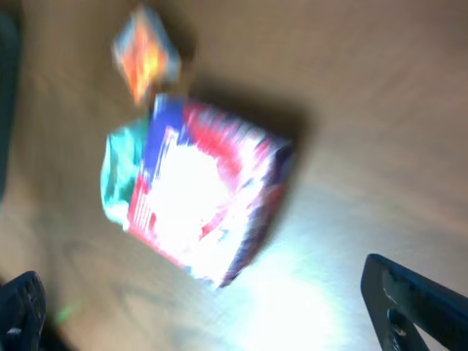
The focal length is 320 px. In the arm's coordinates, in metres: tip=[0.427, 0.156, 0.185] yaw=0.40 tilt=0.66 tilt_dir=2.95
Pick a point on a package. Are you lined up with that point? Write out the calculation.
Package: pixel (212, 175)
Where the gripper would land if it went straight down: (323, 203)
Error right in the picture ≈ -0.069 m
Error up in the picture ≈ 0.022 m
Picture right, in the arm's axes = (cos(yaw), sin(yaw)) = (cos(0.40), sin(0.40)) = (0.921, 0.389)
Picture up, in the arm's axes = (-sin(yaw), cos(yaw)) = (-0.389, 0.921)
Move = error right × picture right + error up × picture up = -0.069 × (0.921, 0.389) + 0.022 × (-0.389, 0.921) = (-0.072, -0.007) m
Target = tip + move = (0.427, 0.156) + (-0.072, -0.007) = (0.355, 0.149) m
Length of the move = √((-0.072)² + (-0.007)²) = 0.072 m
Lined up (within 0.02 m)? 0.072 ≥ 0.02, so no
